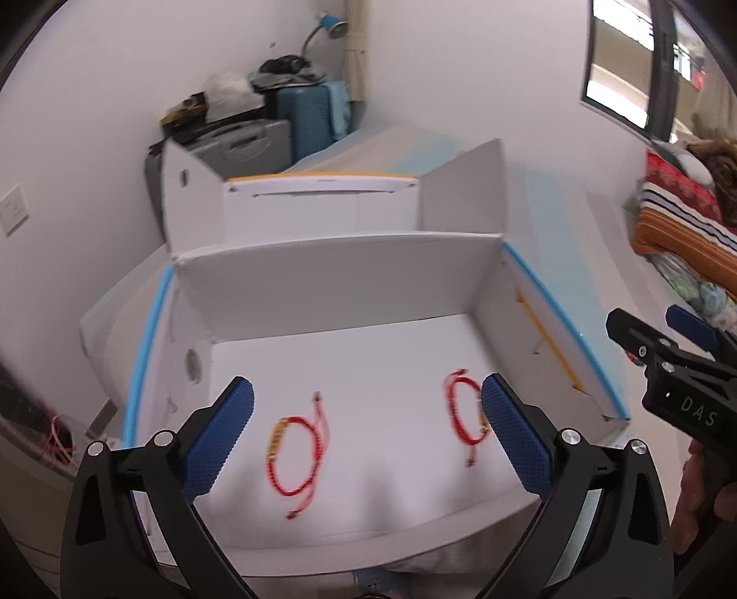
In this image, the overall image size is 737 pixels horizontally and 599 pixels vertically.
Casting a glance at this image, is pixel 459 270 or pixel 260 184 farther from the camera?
pixel 260 184

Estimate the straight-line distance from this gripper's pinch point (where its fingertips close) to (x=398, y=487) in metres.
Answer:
0.146

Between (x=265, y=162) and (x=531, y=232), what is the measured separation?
77.8cm

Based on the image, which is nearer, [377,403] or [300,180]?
[377,403]

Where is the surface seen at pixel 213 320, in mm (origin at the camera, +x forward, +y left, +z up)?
(266, 160, -19)

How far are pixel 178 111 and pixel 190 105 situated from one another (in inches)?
1.51

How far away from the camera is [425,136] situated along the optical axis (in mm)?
1030

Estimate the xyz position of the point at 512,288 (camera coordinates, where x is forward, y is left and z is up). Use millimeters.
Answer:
(271, -155, 15)

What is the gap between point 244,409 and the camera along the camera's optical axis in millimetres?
100

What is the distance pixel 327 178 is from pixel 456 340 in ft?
1.066

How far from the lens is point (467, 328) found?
0.338 meters

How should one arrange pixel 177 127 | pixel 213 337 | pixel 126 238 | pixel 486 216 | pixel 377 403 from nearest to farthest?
pixel 377 403
pixel 213 337
pixel 486 216
pixel 177 127
pixel 126 238

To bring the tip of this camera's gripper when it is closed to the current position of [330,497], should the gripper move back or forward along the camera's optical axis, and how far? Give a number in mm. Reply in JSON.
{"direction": "forward", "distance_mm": 63}

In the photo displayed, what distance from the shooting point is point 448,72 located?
876 millimetres

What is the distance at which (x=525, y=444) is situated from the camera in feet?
0.228

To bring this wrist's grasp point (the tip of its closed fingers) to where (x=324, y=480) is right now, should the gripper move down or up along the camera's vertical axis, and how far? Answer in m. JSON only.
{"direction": "down", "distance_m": 0.115}

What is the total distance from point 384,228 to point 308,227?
5.12 inches

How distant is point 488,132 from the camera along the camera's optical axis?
3.251ft

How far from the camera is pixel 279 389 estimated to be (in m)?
0.263

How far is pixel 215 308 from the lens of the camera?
10.07 inches

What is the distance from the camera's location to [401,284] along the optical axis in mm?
294

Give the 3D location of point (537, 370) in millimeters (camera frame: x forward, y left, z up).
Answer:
(239, -170, -67)

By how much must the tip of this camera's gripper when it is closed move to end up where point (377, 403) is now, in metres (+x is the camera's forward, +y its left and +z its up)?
(0.132, -0.011, -0.062)

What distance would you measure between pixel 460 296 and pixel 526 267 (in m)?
0.098

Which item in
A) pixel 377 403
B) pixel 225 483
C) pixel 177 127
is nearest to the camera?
pixel 225 483

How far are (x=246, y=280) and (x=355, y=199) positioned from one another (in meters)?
0.278
